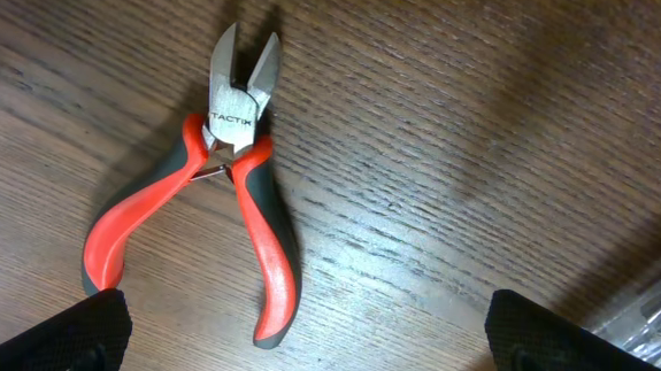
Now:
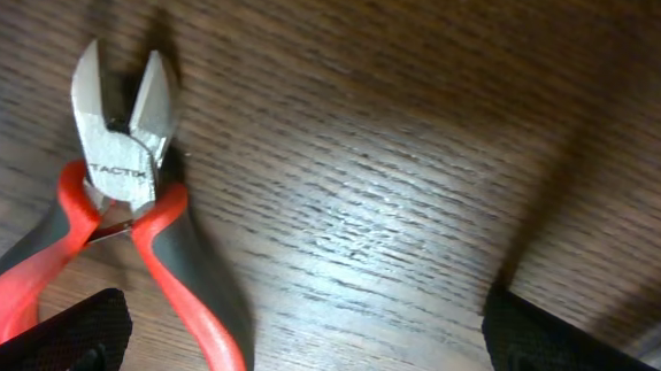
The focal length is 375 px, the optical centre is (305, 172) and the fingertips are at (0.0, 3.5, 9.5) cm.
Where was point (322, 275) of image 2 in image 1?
[363, 223]
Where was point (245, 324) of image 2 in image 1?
[296, 265]
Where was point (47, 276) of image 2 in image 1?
[153, 207]
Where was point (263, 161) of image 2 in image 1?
[332, 123]
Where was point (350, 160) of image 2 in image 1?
[396, 125]
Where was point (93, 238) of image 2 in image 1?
[196, 175]
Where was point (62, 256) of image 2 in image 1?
[172, 187]
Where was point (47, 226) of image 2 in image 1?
[163, 163]
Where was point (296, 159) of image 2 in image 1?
[356, 122]
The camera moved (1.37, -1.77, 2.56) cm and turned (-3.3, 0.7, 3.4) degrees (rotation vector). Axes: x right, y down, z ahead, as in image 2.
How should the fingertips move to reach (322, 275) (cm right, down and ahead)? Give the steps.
Same point in image 1: (363, 223)
Lens distortion: small
With the camera's turn undone = (363, 223) rotated by (3.3, -0.7, -3.4) degrees = (360, 198)
Parallax in y = 198 - 275 = -77 px
Pixels from centre = 198 - 172 = 26 px
Depth = (focal length * move down - pixels from centre * move ahead) / parallax = (375 * (-1.77) - 26 * 2.56) / (-77) = (-663.75 - 66.56) / (-77) = -730.31 / (-77) = 9.5 cm
Right of the camera = (x - centre x) * depth / focal length = (322 - 305) * 9.5 / 375 = 0.4 cm
Down from the camera = (y - centre y) * depth / focal length = (275 - 172) * 9.5 / 375 = 2.6 cm
Offset = (right, down, depth) - fingertips = (0.4, 2.6, 9.5) - (0.0, 3.5, 9.5) = (0.4, -0.9, 0.0) cm
If I closed now, would that point be between the fingertips? yes
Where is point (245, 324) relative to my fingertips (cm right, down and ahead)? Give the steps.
Same point in image 1: (296, 265)
Lens distortion: small
With the camera's turn undone = (296, 265) rotated by (3.3, -0.7, -3.4) degrees = (296, 243)
Parallax in y = 243 - 324 = -81 px
Pixels from centre = 243 - 172 = 71 px
Depth = (focal length * move down - pixels from centre * move ahead) / parallax = (375 * (-1.77) - 71 * 2.56) / (-81) = (-663.75 - 181.76) / (-81) = -845.51 / (-81) = 10.4 cm
Right of the camera = (x - centre x) * depth / focal length = (245 - 305) * 10.4 / 375 = -1.7 cm
Down from the camera = (y - centre y) * depth / focal length = (324 - 172) * 10.4 / 375 = 4.2 cm
Offset = (right, down, depth) - fingertips = (-1.7, 4.2, 10.4) - (0.0, 3.5, 9.5) = (-1.7, 0.7, 0.9) cm
If I closed now, would that point be between the fingertips? maybe
